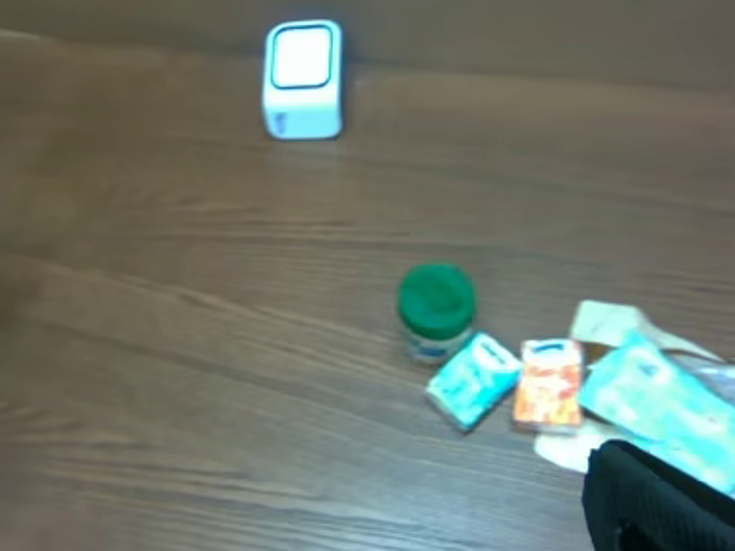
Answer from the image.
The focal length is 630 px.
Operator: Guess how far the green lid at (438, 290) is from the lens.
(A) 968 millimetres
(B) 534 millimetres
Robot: B
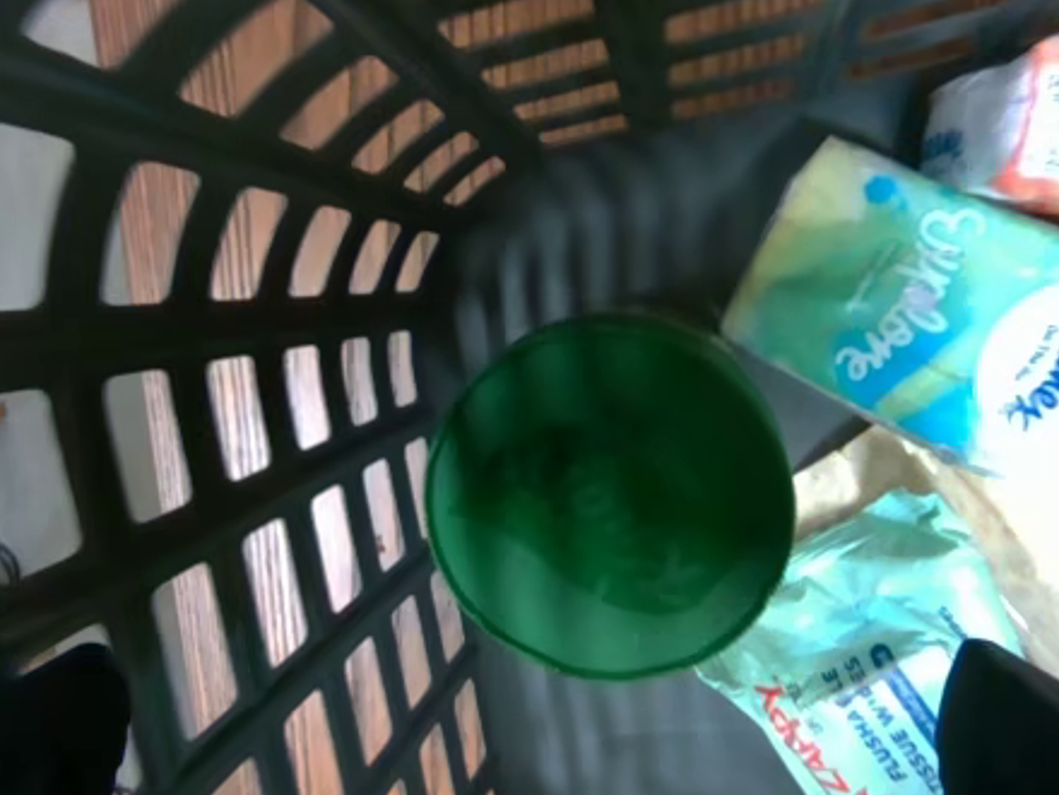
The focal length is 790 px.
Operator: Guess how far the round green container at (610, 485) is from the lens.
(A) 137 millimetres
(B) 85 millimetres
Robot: A
